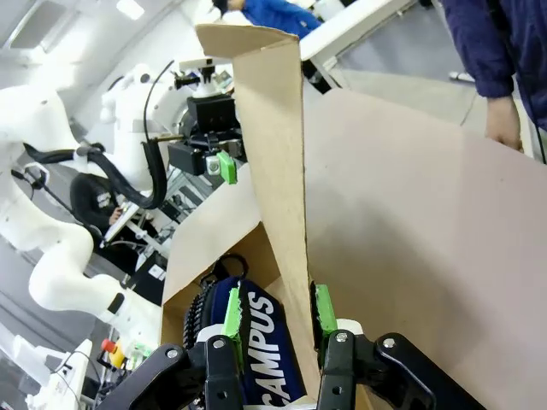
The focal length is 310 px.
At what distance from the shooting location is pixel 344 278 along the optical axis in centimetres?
33.8

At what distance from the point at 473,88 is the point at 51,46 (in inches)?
142.32

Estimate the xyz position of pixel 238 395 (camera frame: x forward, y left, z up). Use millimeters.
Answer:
(80, 10, -54)

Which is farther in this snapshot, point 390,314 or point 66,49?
point 66,49

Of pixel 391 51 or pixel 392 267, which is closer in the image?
pixel 392 267

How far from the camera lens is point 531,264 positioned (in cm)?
19.3

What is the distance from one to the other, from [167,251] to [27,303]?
6.289 feet

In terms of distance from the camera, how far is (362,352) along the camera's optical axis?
0.101 metres

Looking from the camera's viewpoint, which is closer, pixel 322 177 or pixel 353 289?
pixel 353 289

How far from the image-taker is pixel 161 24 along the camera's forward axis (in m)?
4.575

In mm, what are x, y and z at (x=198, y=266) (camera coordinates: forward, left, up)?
(614, 152, -107)

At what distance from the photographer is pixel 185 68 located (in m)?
0.354

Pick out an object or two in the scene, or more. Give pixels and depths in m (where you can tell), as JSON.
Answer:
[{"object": "lid", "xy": [273, 154]}, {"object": "pouch", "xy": [257, 342], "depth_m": 0.281}]

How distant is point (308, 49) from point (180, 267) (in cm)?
125.2

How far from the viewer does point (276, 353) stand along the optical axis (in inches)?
11.28

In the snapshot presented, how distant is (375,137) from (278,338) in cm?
35.0

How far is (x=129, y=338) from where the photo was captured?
0.685m

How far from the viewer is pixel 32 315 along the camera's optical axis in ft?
7.820
